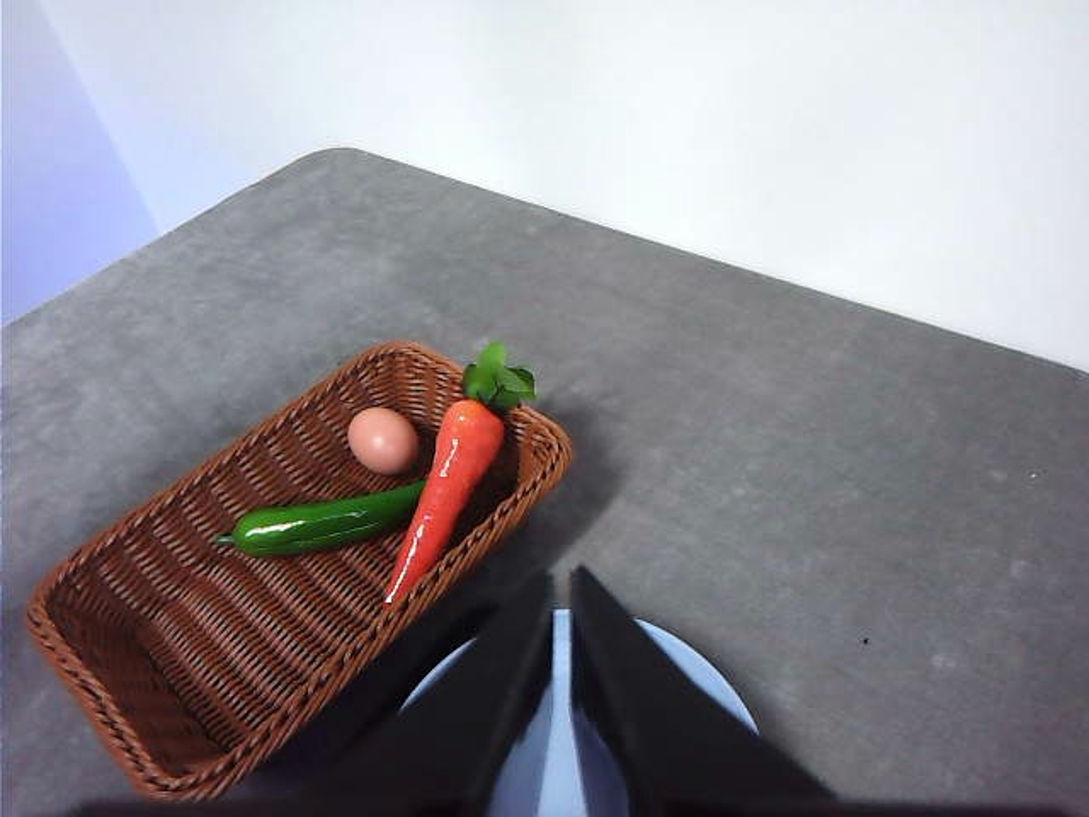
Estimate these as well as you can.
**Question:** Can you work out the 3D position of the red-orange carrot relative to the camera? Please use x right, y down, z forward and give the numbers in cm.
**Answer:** (-6.9, 5.0, 47.1)

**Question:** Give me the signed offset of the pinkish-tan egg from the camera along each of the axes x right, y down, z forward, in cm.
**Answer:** (-12.1, 2.4, 52.7)

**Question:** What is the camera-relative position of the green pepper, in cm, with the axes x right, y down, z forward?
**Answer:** (-14.7, 7.4, 48.6)

